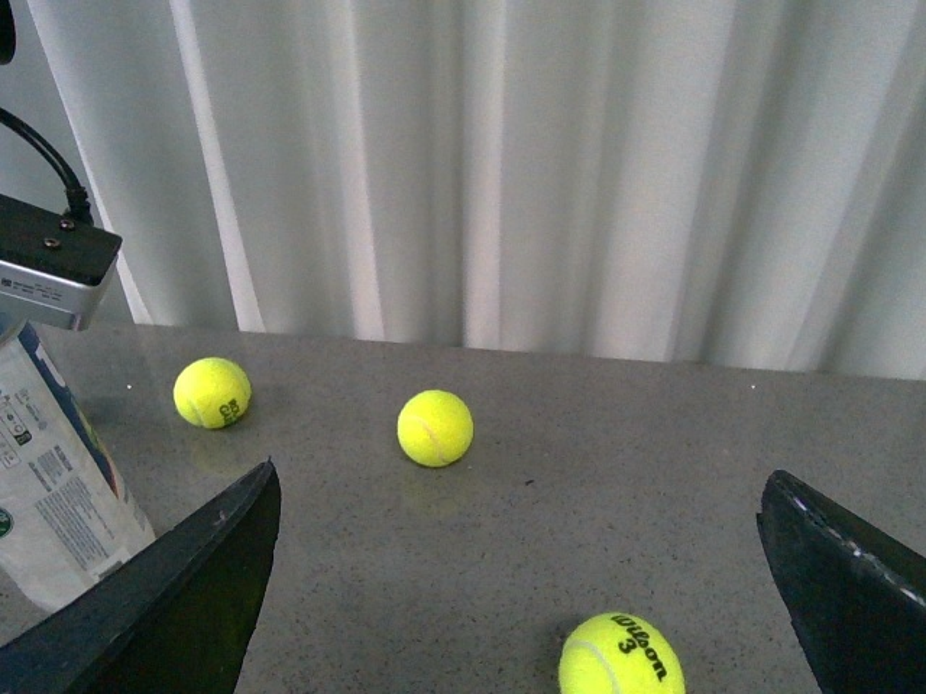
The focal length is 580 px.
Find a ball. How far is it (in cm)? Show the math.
Position in the image: (621, 657)
Opposite edges: (562, 652), (674, 652)
Apparent size = 674 − 562 = 112 px
Actual size ≈ 6.3 cm
Distance = focal length × actual size ÷ apparent size = 580 × 6.3 ÷ 112 = 32.6 cm
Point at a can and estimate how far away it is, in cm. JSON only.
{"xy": [58, 508], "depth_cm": 31.2}
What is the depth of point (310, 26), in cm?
56.4
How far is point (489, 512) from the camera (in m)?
0.48
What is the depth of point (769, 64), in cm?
54.7
